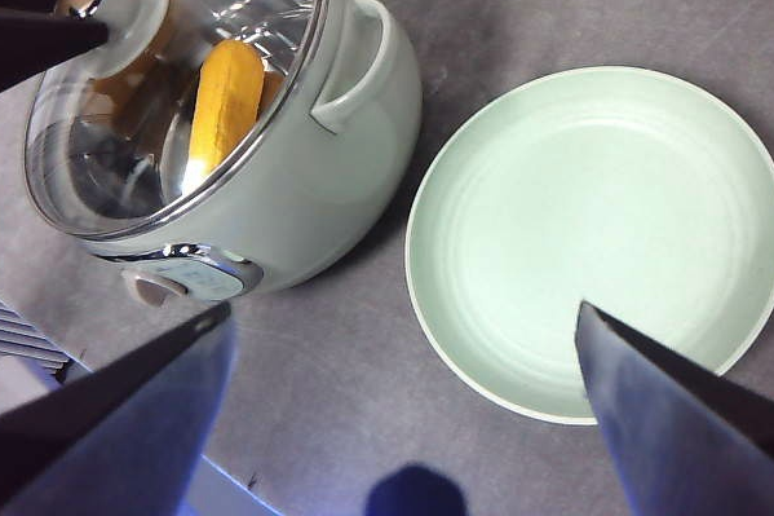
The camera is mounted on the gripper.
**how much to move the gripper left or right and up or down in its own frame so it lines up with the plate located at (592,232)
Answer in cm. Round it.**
11 centimetres right, 6 centimetres down

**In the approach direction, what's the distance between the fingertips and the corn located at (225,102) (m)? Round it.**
0.28 metres

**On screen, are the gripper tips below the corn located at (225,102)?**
Yes

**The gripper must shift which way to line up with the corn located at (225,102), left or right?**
Left

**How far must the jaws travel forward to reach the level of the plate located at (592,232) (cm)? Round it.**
19 centimetres

